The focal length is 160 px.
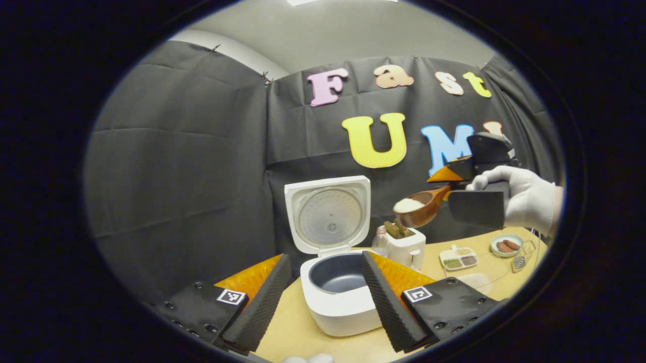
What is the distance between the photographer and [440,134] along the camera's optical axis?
0.691m

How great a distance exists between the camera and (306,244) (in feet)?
1.594

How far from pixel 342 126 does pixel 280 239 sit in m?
0.896

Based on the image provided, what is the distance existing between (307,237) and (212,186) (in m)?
0.544

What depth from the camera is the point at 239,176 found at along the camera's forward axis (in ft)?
2.655

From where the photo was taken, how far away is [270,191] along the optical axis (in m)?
1.003

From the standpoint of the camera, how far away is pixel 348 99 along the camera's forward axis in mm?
884

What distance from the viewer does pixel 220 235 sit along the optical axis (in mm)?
639

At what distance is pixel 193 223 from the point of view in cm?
52.5

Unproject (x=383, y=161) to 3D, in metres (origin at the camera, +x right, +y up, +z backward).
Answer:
(0.321, 0.130, -0.810)

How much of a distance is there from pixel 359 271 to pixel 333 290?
11.8 centimetres

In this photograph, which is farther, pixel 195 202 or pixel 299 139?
pixel 299 139

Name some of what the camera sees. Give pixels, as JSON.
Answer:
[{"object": "wooden table", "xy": [298, 333]}]

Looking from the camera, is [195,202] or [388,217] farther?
[388,217]

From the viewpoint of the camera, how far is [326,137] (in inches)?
35.89

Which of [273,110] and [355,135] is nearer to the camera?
[355,135]

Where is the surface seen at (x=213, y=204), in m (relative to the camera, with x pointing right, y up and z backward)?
(-0.530, -0.120, -0.641)

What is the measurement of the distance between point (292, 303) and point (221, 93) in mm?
1224
